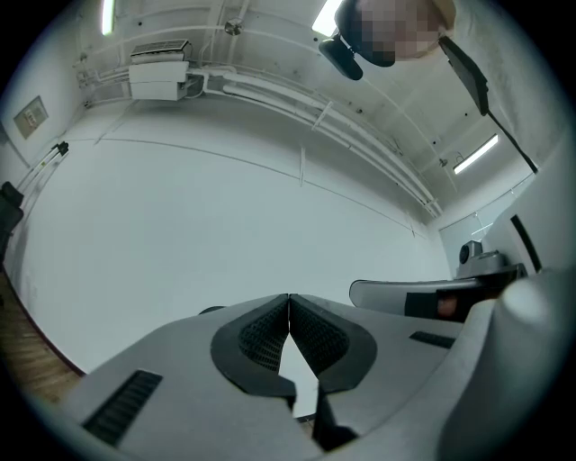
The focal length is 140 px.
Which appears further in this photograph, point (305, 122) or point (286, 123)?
point (286, 123)

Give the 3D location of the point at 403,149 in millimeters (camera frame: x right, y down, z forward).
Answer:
(2263, -1579, 1948)

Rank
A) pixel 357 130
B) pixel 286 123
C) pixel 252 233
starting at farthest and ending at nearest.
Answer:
1. pixel 286 123
2. pixel 357 130
3. pixel 252 233

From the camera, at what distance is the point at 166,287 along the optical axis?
0.584 meters

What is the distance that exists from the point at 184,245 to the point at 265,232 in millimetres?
521

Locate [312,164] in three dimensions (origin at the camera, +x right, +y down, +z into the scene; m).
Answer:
(0.280, -0.745, 1.426)

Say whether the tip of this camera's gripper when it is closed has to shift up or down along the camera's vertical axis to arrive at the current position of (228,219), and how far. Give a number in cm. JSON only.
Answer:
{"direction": "up", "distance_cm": 12.9}

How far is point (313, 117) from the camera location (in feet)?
3.856

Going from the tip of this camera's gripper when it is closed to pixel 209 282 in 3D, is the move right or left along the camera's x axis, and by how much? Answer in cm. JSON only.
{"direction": "left", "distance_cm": 45.9}

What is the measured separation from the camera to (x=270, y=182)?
1106 mm

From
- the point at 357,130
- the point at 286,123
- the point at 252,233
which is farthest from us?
the point at 286,123

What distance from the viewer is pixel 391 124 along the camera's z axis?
165.2cm

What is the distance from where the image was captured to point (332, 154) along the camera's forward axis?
1690 mm

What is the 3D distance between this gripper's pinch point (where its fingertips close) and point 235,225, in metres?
0.843

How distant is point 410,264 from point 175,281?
264.3 cm

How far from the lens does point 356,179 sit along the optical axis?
5.559 feet

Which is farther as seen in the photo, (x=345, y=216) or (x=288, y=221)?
(x=345, y=216)

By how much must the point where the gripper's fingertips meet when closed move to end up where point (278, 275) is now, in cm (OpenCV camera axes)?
(-6.8, 24.4, 75.0)

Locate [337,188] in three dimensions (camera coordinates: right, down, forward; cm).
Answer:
(54.8, -46.8, 143.1)

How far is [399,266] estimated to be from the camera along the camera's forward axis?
1.432m

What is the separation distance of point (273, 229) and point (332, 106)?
150.1cm

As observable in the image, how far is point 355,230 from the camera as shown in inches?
51.34

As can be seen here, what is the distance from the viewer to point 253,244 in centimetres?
87.3

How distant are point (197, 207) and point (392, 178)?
2.426 meters

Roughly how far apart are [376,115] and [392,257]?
2.247 meters

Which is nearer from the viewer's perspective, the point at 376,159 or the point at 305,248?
the point at 305,248

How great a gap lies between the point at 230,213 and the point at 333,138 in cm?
137.6
